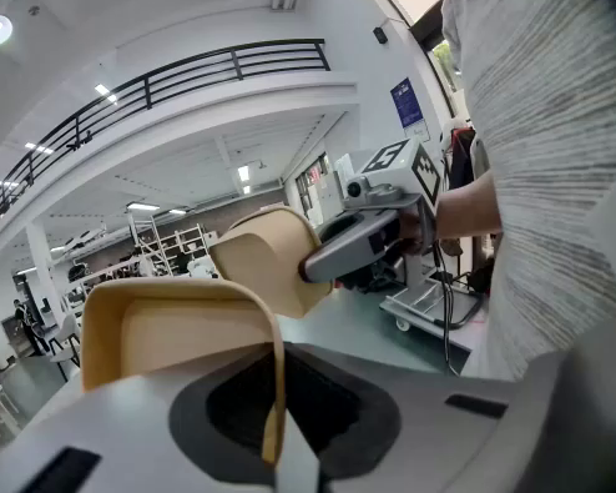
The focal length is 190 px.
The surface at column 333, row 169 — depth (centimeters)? About 360.0 centimeters
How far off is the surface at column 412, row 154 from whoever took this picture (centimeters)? About 18.1 centimeters
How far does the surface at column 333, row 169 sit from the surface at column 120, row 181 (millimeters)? About 3923 millimeters
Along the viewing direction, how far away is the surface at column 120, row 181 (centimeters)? About 213.3 centimeters
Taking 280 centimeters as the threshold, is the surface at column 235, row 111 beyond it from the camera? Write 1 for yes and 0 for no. 0
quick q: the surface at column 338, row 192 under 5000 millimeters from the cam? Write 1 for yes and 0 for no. 1
